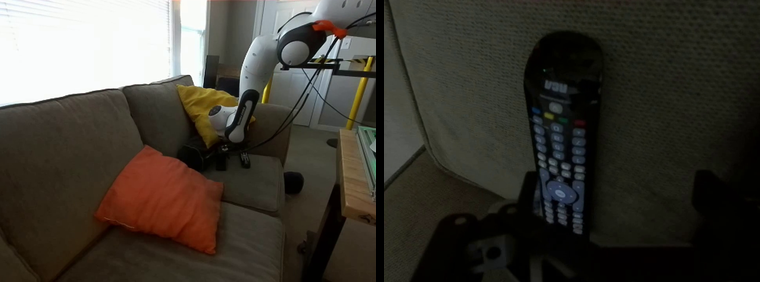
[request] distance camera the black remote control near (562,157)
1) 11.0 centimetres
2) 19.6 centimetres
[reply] 2
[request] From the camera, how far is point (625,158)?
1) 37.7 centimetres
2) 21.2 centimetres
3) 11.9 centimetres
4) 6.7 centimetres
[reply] 2
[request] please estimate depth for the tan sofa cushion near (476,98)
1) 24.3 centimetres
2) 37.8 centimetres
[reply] 1
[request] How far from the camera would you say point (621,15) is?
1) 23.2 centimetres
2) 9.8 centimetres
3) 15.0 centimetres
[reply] 3
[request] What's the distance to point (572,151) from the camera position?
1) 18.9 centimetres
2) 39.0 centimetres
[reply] 1
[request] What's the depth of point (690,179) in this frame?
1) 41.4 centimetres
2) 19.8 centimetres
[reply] 2
